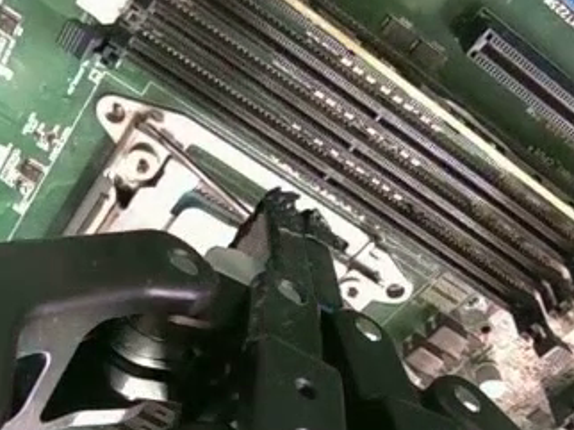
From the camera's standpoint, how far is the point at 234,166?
0.615 feet

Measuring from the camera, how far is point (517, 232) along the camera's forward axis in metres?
0.196

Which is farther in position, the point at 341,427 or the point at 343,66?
the point at 343,66

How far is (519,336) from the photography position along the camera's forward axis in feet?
0.713

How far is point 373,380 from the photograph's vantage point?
0.108 meters

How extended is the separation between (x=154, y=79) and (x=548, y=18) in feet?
0.302

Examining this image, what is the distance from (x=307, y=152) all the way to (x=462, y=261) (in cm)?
5.4

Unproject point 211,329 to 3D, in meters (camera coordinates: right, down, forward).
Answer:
(-0.012, 0.018, 0.110)

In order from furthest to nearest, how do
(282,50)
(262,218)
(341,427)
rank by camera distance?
(282,50) → (262,218) → (341,427)

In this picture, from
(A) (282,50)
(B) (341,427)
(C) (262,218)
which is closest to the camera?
(B) (341,427)

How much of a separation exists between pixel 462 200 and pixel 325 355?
0.297 feet

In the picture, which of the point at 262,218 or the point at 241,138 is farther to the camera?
the point at 241,138

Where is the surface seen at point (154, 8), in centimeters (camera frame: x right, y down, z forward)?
(-3.0, -4.7, 16.3)

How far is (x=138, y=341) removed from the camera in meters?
0.105

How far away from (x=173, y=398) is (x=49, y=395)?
22mm

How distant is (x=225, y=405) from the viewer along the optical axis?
0.095m

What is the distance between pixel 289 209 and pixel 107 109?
0.060 metres

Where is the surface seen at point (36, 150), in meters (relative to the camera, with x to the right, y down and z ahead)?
(-0.068, -0.017, 0.189)

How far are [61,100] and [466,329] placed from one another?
133 mm

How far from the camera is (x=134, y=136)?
0.587 feet

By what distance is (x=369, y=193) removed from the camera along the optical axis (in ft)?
0.622

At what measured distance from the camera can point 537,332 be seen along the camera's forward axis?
0.197 metres

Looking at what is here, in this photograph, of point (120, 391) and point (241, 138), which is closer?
point (120, 391)
